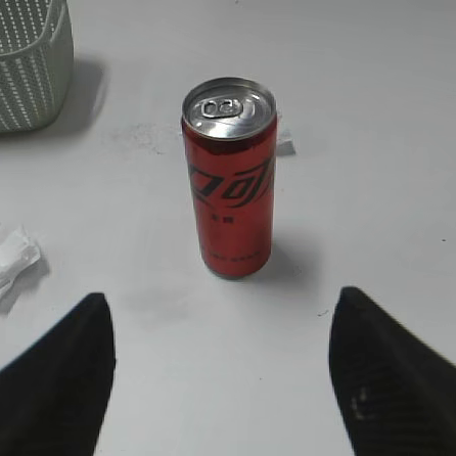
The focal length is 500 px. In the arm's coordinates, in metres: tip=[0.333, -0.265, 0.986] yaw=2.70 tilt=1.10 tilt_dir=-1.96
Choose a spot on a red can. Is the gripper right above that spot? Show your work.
Red can: at (228, 112)
Spot straight below the gripper: below the picture
Offset right in the picture ≈ -0.001 m
Offset up in the picture ≈ 0.169 m
Picture right, in the arm's axes = (cos(yaw), sin(yaw)) = (cos(2.70), sin(2.70)) = (-0.904, 0.427)
Picture up, in the arm's axes = (-sin(yaw), cos(yaw)) = (-0.427, -0.904)
Move = offset right × picture right + offset up × picture up = -0.001 × (-0.904, 0.427) + 0.169 × (-0.427, -0.904) = (-0.071, -0.153) m
New position = tip + move = (0.333, -0.265) + (-0.071, -0.153) = (0.262, -0.418) m
Length of the move = √((-0.071)² + (-0.153)²) = 0.169 m
Lined up (within 0.02 m)? 0.169 ≥ 0.02, so no
